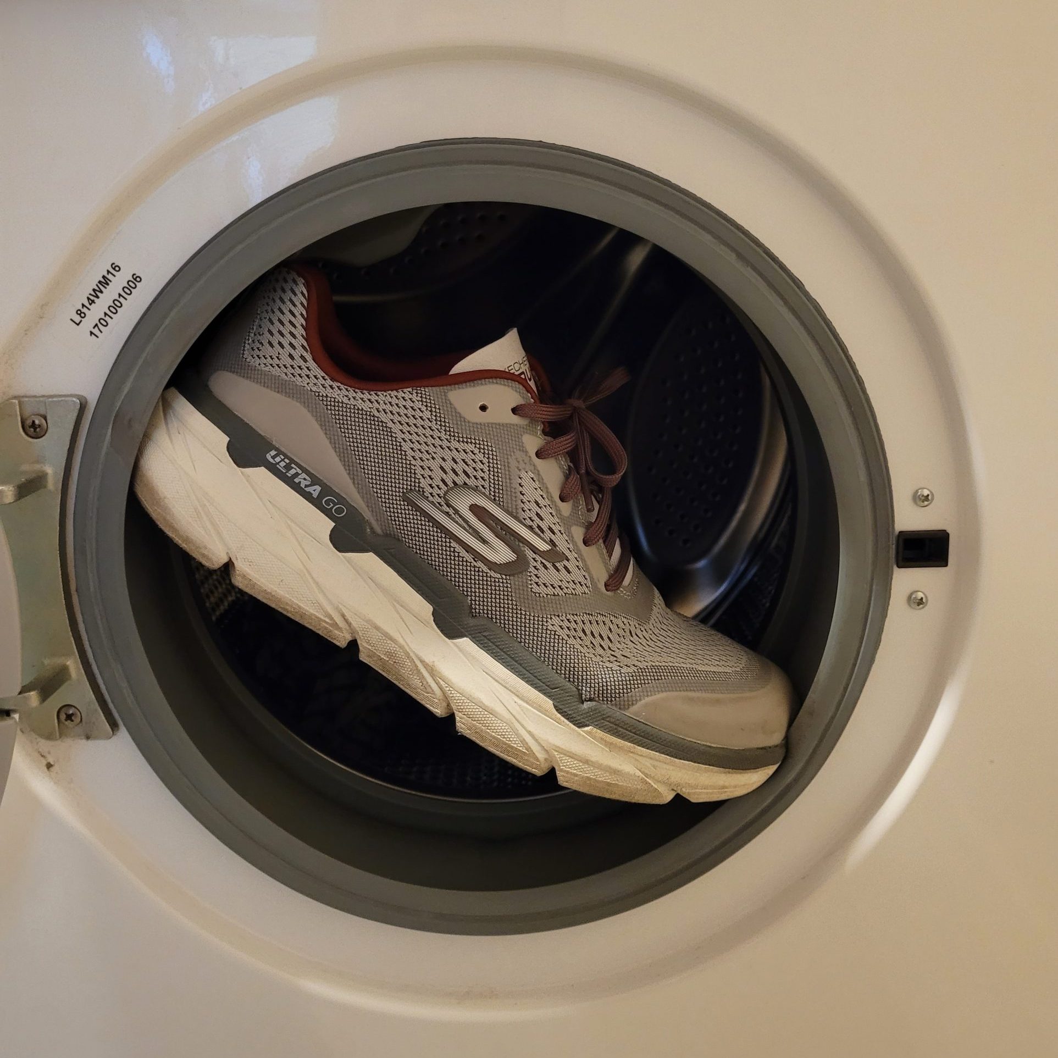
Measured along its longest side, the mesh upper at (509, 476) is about 25.9 cm.
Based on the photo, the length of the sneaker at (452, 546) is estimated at 29.4 cm.
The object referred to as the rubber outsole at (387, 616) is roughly 28.1 cm long.
